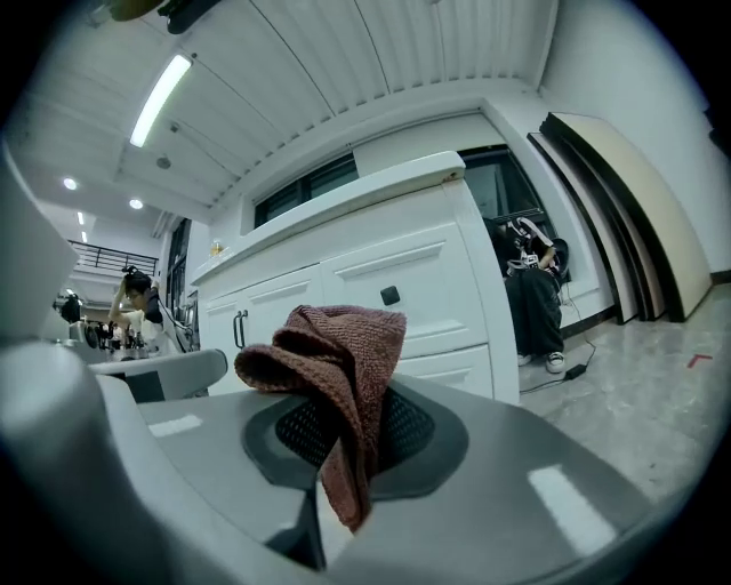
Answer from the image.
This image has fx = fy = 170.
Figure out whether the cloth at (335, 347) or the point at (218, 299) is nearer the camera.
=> The cloth at (335, 347).
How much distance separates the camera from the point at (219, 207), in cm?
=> 235.0 cm.
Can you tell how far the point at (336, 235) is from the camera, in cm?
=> 36.9 cm.
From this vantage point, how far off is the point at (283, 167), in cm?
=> 190.1 cm.
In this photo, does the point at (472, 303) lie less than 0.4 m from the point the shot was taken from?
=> Yes.
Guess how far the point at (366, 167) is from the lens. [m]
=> 1.702 m.
